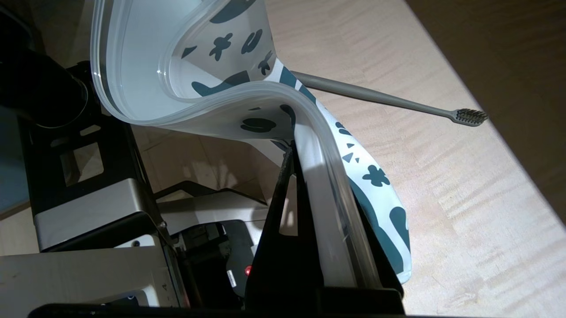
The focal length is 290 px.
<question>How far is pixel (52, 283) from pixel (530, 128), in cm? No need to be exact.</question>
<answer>40 centimeters</answer>
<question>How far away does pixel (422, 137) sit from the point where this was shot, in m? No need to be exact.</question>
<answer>0.25 meters</answer>
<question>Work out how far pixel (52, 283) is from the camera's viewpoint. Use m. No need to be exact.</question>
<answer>0.20 meters</answer>
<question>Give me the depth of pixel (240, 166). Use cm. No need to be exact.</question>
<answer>110 centimeters</answer>
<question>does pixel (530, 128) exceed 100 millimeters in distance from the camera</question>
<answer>yes</answer>
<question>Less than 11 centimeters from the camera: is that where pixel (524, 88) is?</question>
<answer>no</answer>
